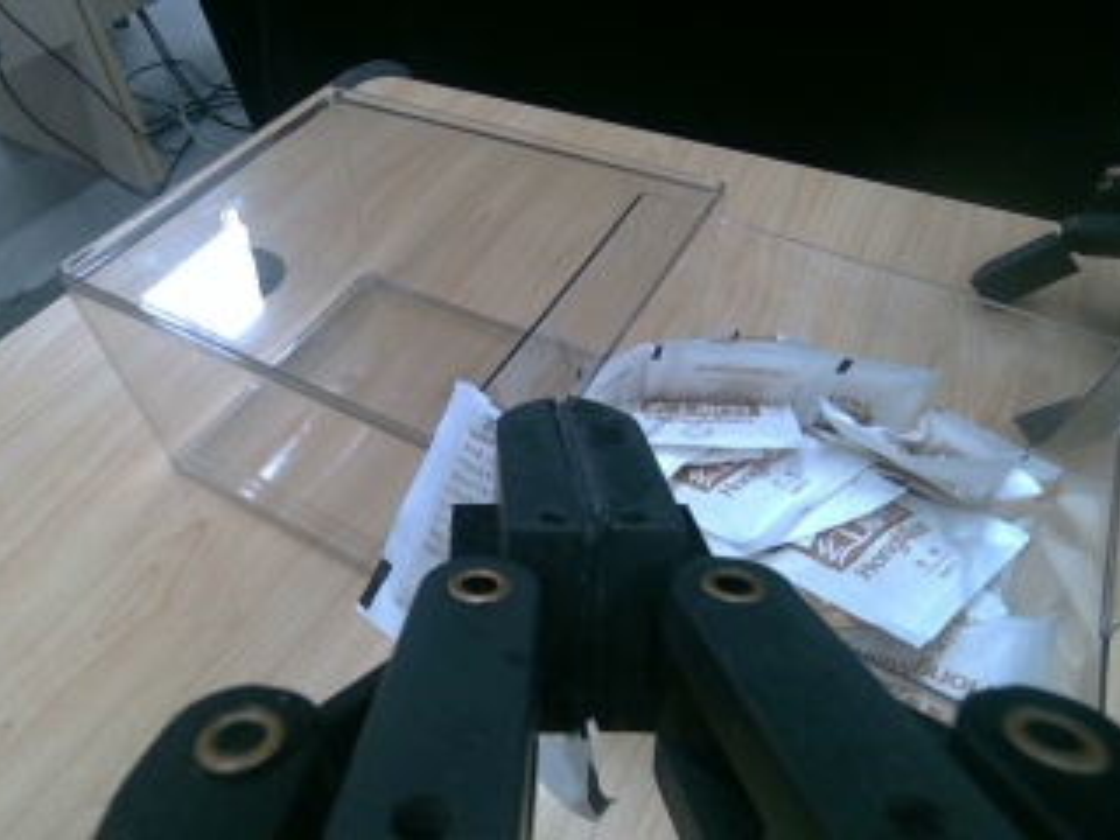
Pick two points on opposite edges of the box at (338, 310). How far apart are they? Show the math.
True size ≈ 20.0 cm
Opposite edges: (172, 454), (535, 141)
Apparent size = √((535 − 172)² + (454 − 141)²) = 479 px
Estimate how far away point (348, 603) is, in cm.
29.4
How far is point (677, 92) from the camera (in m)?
0.93
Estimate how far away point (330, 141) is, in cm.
34.6
